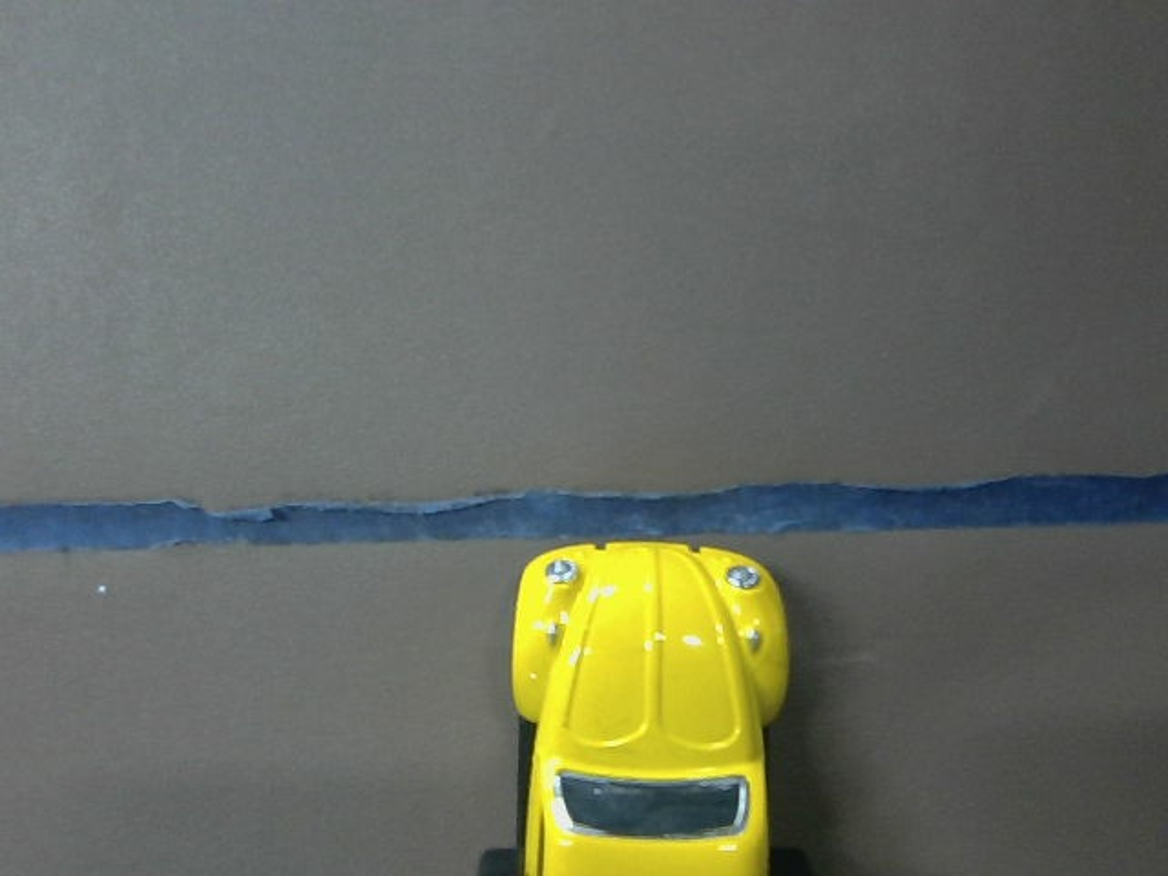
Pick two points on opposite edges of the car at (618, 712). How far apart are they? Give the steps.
Actual span ~ 4.0 cm
Endpoints: (515, 704), (765, 724)
Apparent span = sqrt((765 - 515)**2 + (724 - 704)**2) = 251 px
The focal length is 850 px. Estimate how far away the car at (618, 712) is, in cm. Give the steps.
Distance from the camera = focal length * actual span / apparent span = 850 * 4.0 / 251 = 13.5 cm
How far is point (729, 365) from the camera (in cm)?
16.4
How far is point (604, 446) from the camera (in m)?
0.164
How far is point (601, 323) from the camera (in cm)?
16.4
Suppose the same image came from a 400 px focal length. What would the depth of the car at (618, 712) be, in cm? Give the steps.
Distance from the camera = focal length * actual span / apparent span = 400 * 4.0 / 251 = 6.4 cm
